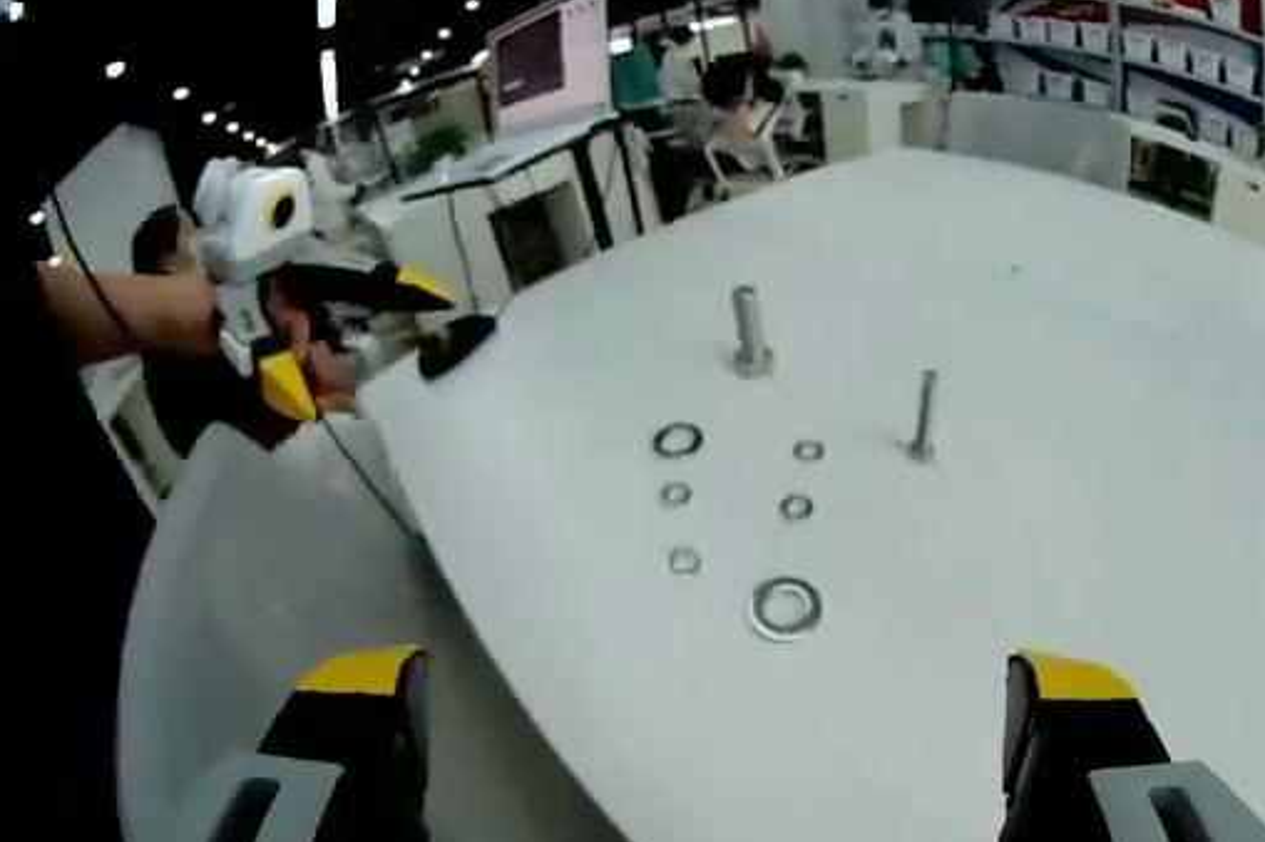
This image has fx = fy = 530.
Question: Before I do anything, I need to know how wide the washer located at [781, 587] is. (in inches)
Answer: 1.3 inches

